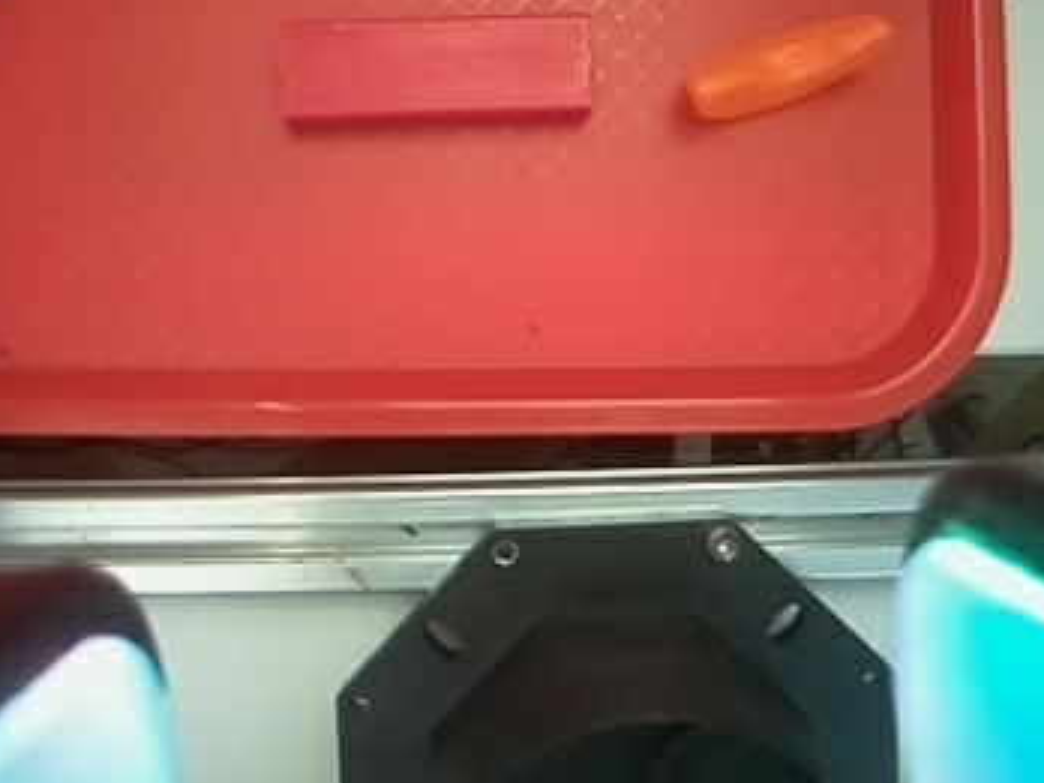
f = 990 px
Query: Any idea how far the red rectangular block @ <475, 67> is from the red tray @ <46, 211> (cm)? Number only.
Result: 13.6
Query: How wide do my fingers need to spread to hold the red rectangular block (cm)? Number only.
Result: 3.0
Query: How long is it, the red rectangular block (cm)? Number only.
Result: 8.9
